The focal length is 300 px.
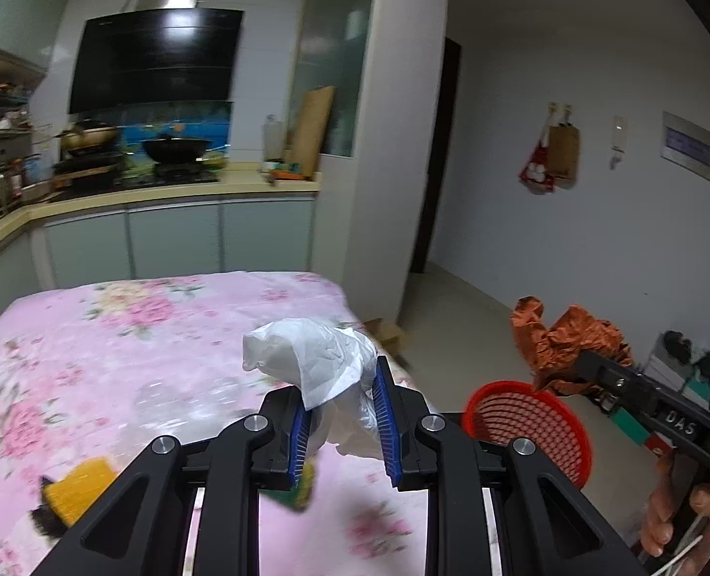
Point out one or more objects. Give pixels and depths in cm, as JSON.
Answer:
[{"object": "wok", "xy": [174, 146], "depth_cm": 91.7}, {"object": "brown wrapper", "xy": [566, 339], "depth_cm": 16.0}, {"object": "pink floral tablecloth", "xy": [119, 339], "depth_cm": 31.0}, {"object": "basket", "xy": [527, 429], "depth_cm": 38.9}, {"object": "crumpled white plastic bag", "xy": [311, 354], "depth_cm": 9.0}]

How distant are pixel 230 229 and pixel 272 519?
104.9 cm

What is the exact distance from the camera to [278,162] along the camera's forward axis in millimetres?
1448

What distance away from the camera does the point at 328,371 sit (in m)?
0.092

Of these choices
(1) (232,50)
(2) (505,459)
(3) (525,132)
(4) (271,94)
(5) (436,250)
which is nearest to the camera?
(2) (505,459)

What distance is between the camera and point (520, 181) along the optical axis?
5.735ft

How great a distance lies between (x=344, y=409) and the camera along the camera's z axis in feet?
0.331

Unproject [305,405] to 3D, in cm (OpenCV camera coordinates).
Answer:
(-1.4, 3.4, 8.3)

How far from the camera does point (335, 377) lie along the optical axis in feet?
0.303

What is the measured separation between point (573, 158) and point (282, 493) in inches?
78.58

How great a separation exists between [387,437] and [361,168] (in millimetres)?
964

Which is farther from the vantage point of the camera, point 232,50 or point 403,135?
point 232,50

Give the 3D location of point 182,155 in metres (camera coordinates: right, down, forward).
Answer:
(-0.701, -0.553, 1.010)

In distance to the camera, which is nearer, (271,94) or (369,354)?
(369,354)

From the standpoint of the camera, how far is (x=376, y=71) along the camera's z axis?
79.5 centimetres

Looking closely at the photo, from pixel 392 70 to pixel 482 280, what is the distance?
173.4cm

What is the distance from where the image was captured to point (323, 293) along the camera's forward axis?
1.730 ft

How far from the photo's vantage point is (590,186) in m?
1.328
